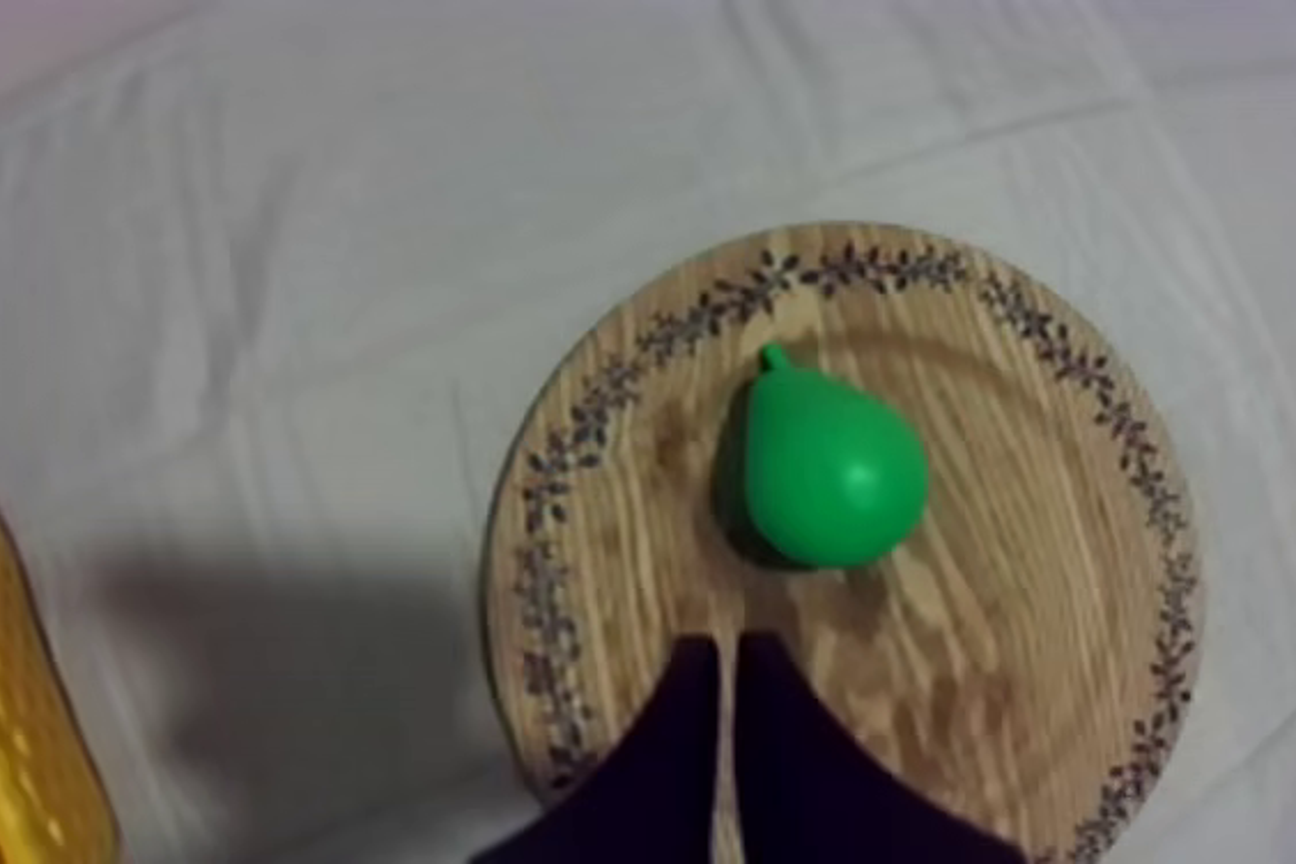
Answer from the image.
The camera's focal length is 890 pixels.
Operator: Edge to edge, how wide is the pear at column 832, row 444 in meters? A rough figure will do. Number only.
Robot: 0.07
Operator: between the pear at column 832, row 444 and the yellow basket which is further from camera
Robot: pear
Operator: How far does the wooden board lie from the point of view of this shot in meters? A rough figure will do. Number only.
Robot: 0.36
